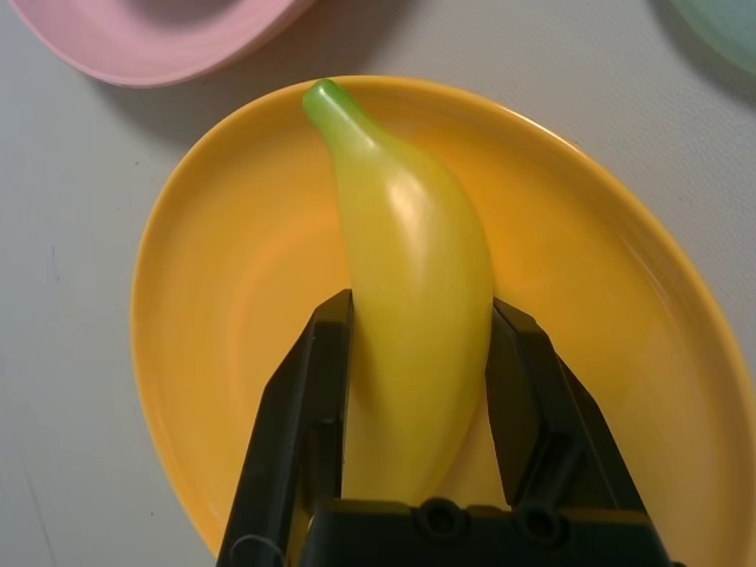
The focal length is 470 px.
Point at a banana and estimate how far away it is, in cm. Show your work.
Position in the image: (416, 259)
Opposite edges: (353, 293), (492, 279)
Span in the image = sqrt((492 - 353)^2 + (293 - 279)^2) = 140 px
True span ≈ 3.4 cm
Depth = focal length * true span / span in the image = 470 * 3.4 / 140 = 11.4 cm
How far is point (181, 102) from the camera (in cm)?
18.2
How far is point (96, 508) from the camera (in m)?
0.281
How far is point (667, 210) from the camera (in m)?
0.111
